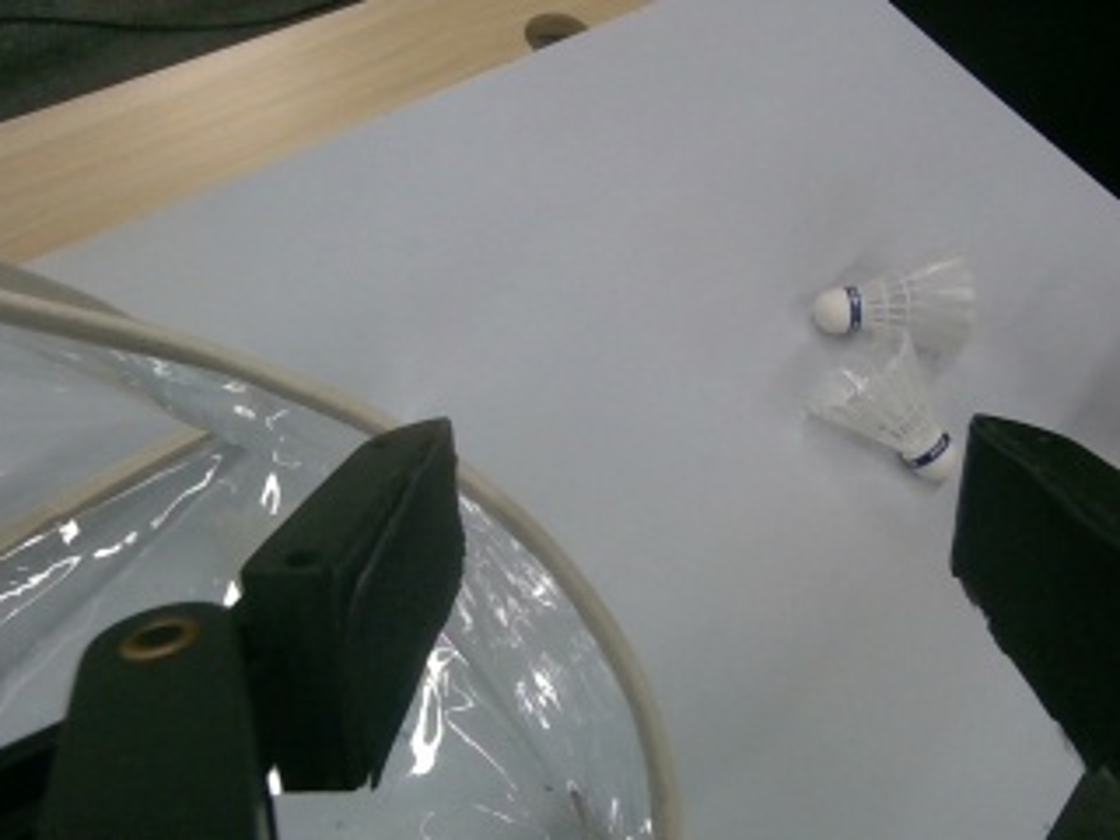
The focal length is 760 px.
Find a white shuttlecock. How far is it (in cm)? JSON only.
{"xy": [873, 400], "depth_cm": 37.2}
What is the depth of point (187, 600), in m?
0.30
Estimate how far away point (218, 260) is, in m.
0.36
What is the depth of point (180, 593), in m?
0.30
